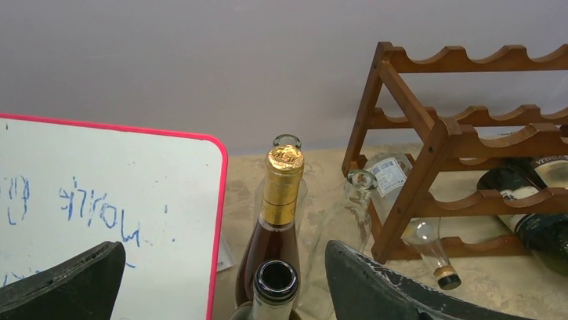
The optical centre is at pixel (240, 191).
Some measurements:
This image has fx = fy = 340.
Along the camera's axes (x right, y down, z forward), how many inches is the open dark bottle from the gripper's fingertips in x, in y, and in z? Make each value positive if it lies on that axis's positive side of the fingertips.
(1.1, 2.0, 2.8)
